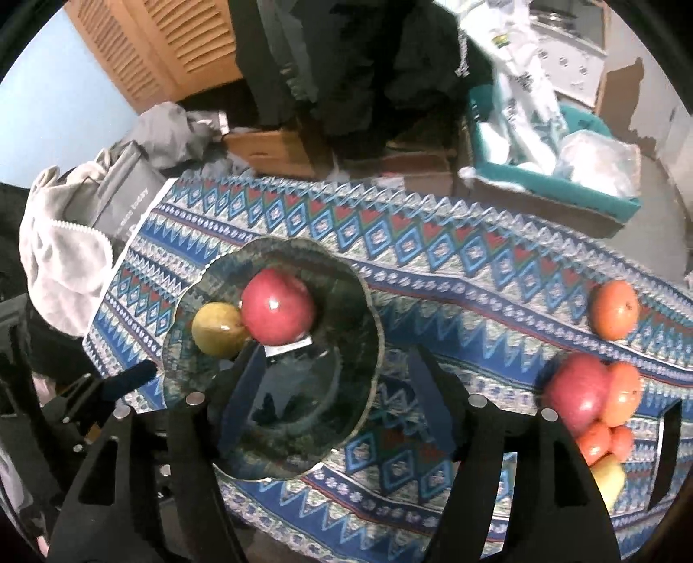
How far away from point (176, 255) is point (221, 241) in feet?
0.323

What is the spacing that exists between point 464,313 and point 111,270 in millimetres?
585

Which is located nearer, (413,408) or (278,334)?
(413,408)

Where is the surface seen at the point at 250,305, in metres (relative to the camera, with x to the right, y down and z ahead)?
(-0.076, 0.023, 0.232)

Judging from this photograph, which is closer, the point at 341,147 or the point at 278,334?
the point at 278,334

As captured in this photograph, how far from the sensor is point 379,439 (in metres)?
0.195

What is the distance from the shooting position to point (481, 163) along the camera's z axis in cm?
33.4

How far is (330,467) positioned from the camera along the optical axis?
19.9cm

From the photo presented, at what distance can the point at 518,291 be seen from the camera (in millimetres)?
218

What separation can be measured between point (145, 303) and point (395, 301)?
0.380m

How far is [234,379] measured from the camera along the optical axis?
85mm

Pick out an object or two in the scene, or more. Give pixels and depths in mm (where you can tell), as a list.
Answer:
- yellow pear (215,329): 243 mm
- dark glass bowl (355,312)
- red apple (277,305): 228 mm
- patterned tablecloth (455,260): 239 mm
- yellow fruit (609,477)

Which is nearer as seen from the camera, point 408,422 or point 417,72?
point 408,422

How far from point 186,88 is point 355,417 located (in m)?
0.943

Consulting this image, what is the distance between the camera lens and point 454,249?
0.247m

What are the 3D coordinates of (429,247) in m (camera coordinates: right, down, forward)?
(0.098, -0.034, 0.265)

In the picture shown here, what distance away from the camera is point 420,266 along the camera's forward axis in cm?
26.0

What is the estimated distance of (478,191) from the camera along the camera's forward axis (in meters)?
0.377
